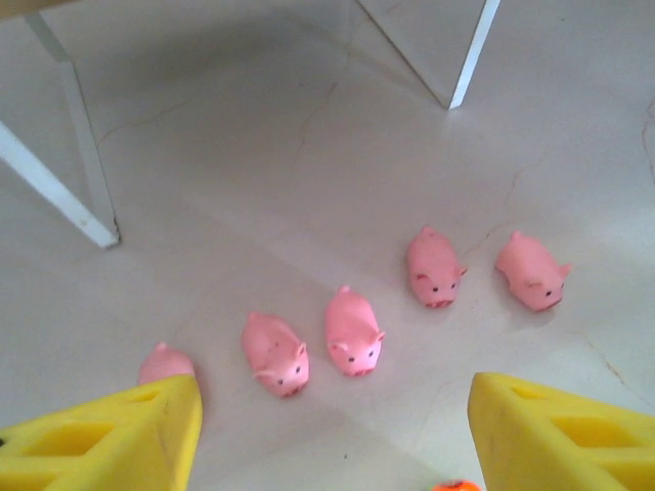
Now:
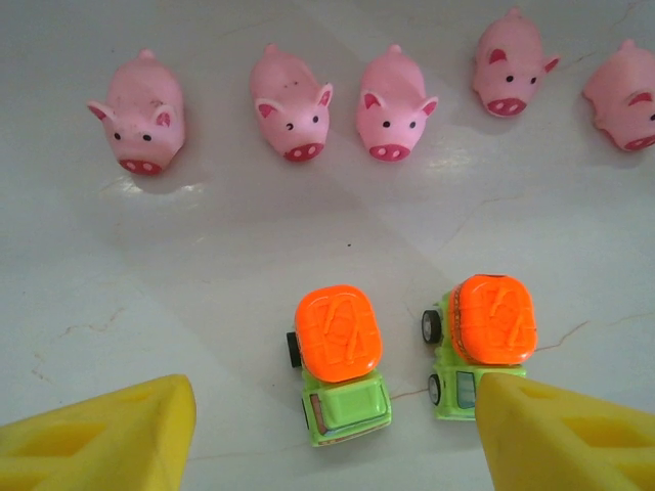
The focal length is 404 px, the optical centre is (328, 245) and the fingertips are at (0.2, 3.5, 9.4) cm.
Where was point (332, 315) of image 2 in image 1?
out of view
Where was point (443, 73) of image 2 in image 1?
[386, 278]
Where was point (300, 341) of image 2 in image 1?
out of view
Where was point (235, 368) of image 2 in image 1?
out of view
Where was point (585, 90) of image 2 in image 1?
[497, 265]
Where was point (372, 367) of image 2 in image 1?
out of view
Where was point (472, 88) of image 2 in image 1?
[411, 290]
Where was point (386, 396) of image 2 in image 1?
out of view
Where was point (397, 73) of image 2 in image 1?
[351, 314]
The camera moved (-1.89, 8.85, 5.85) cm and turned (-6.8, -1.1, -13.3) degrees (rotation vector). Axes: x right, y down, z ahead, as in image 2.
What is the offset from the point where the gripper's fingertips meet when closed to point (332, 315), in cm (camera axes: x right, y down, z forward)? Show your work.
Match in image 1: out of view, so can't triangulate
Estimated depth ~ 12.4 cm
Right of the camera = (x - centre x) * depth / focal length = (332 - 328) * 12.4 / 404 = 0.1 cm
Down from the camera = (y - centre y) * depth / focal length = (315 - 245) * 12.4 / 404 = 2.1 cm
From the fingertips = (right, down, depth) - fingertips = (0.1, 2.1, 12.4) - (0.2, 3.5, 9.4) = (-0.1, -1.4, 3.0) cm
Between the fingers? no
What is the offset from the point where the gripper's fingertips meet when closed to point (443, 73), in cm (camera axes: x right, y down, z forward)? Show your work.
Match in image 1: (386, 278)
Lens distortion: small
Corrected for the turn = (386, 278) rotated by (6.8, 1.1, 13.3) degrees = (390, 244)
Disparity in y = 244 - 73 = 171 px
Pixels from centre = 244 - 245 = -1 px
Depth = (focal length * move down - pixels from centre * move ahead) / disparity = (404 * 8.85 - (-1) * 5.85) / 171 = (3575.4 - (-5.85)) / 171 = 3581.25 / 171 = 20.9 cm
Right of the camera = (x - centre x) * depth / focal length = (443 - 328) * 20.9 / 404 = 5.9 cm
Down from the camera = (y - centre y) * depth / focal length = (73 - 245) * 20.9 / 404 = -8.9 cm
From the fingertips = (right, down, depth) - fingertips = (5.9, -8.9, 20.9) - (0.2, 3.5, 9.4) = (5.7, -12.4, 11.5) cm
Between the fingers? no
